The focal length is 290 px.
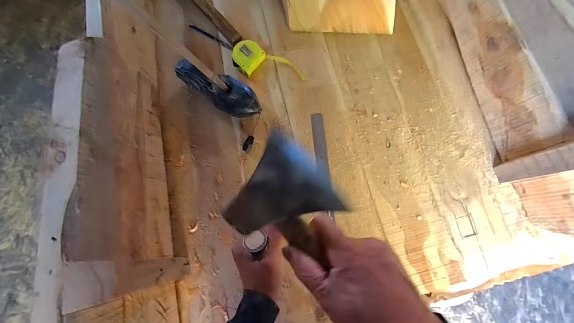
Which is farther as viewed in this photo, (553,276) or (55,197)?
(553,276)

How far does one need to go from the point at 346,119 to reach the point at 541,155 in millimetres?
386

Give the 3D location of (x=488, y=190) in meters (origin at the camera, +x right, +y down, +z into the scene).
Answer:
(0.460, 0.067, 0.653)

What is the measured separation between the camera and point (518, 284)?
4.175 ft

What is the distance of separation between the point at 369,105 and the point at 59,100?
595mm

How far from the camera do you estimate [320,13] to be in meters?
0.703

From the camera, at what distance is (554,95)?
55.6 centimetres

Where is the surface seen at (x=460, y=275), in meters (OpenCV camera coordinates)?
(0.368, 0.242, 0.607)

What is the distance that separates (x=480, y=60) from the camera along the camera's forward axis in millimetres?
666

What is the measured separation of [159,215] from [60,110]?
23.0cm

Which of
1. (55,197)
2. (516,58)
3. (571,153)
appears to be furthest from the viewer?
(516,58)

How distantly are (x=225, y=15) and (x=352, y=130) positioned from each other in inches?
17.28

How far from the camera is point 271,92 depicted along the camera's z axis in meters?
0.679

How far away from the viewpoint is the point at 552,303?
1.285m

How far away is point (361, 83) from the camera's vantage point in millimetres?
687

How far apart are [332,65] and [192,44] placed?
0.345 m

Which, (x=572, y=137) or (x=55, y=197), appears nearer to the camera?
(x=55, y=197)

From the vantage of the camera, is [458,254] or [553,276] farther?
[553,276]

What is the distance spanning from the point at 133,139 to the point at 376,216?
50.9 cm

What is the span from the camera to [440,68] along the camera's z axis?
71.3cm

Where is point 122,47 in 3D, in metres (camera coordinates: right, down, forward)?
(-0.335, -0.233, 0.583)

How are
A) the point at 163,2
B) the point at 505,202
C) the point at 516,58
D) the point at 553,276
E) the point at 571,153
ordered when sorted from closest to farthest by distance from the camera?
the point at 571,153
the point at 516,58
the point at 505,202
the point at 163,2
the point at 553,276

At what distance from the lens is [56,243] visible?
372 millimetres
